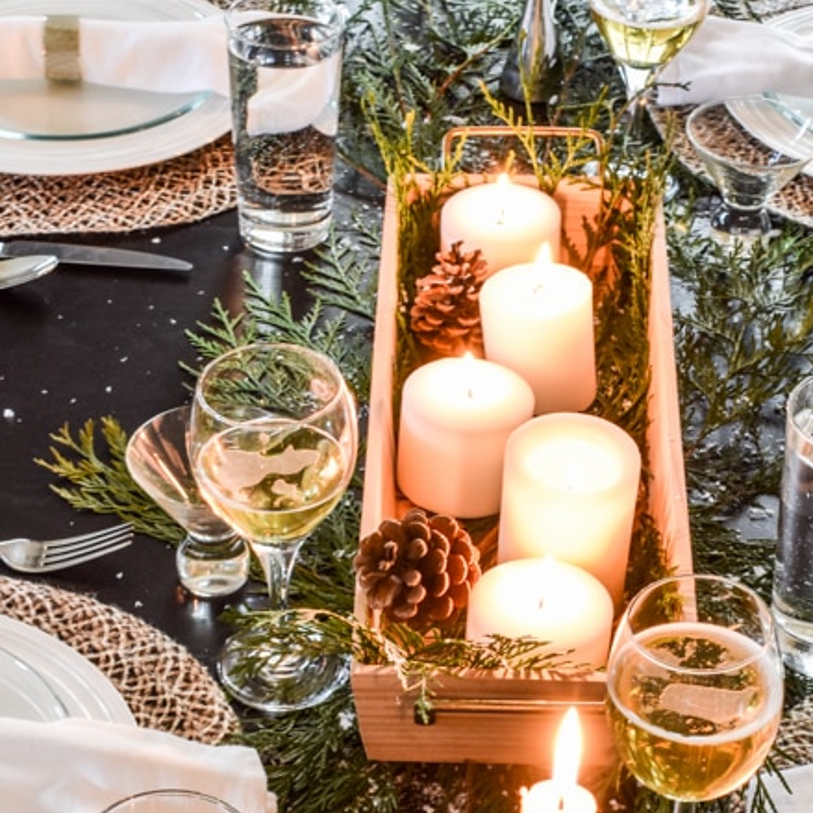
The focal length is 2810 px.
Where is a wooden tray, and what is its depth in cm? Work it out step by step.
Pixel: (508, 695)
Edge pixels: (469, 756), (575, 184)
Apparent span = √((575 - 469)² + (756 - 184)²) = 582 px
Actual span ≈ 29.7 cm
Distance = focal length × actual span / apparent span = 2810 × 29.7 / 582 = 143.4 cm
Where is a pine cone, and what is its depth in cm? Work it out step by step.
Pixel: (417, 569)
Edge pixels: (360, 580), (476, 556)
Apparent span = √((476 - 360)² + (580 - 556)²) = 118 px
Actual span ≈ 6.1 cm
Distance = focal length × actual span / apparent span = 2810 × 6.1 / 118 = 145.3 cm
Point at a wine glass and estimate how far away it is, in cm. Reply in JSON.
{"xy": [697, 717], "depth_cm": 132.5}
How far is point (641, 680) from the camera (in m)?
1.323
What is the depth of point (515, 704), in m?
1.406
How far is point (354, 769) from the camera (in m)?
1.466
